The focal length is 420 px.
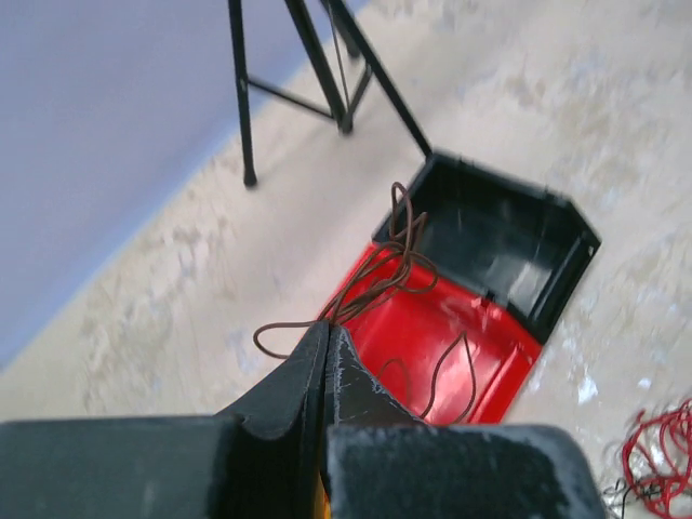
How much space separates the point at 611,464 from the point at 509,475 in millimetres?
410

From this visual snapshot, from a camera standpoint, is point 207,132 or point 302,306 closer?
point 302,306

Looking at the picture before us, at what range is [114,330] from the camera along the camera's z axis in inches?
21.57

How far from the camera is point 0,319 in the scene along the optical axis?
0.571 metres

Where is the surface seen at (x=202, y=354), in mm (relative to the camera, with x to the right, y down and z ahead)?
(-178, 108, 499)

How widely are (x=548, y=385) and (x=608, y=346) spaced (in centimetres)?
6.6

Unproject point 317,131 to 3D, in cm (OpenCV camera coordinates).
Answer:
(-5.0, -18.5, 59.3)

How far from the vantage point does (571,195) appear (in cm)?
45.5

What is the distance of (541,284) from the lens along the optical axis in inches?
16.70

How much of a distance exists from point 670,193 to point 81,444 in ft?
1.748

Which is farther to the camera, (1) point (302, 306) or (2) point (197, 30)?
(2) point (197, 30)

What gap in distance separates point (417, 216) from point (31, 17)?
452mm

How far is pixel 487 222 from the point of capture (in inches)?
18.28

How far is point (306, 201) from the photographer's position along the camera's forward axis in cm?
54.8

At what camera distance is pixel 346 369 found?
99mm

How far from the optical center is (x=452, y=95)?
0.554m

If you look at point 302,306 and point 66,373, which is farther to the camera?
point 66,373
